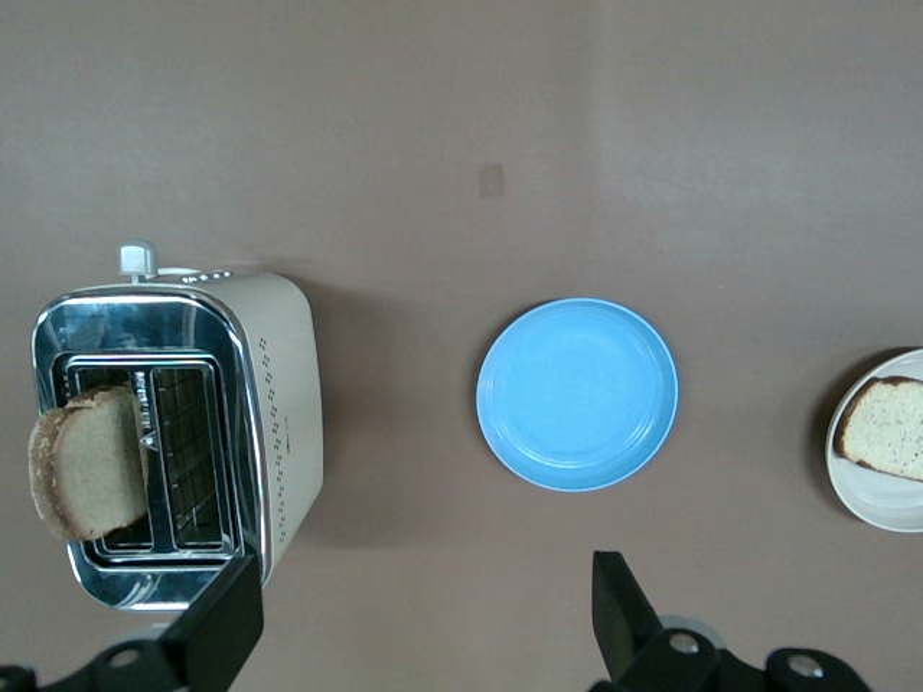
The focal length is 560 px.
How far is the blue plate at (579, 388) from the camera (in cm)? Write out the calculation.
Real span ≈ 20.0 cm
Opposite edges: (476, 395), (677, 395)
Span in the image = 677 - 476 = 201 px
Depth = focal length × real span / span in the image = 560 × 20.0 / 201 = 55.7 cm
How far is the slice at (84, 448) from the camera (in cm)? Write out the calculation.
Real span ≈ 9.7 cm
Opposite edges: (77, 397), (96, 537)
Span in the image = √((96 - 77)² + (537 - 397)²) = 141 px
Depth = focal length × real span / span in the image = 560 × 9.7 / 141 = 38.5 cm
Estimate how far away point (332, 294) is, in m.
0.554
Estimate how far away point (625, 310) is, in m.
0.536
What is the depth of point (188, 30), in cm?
50.4
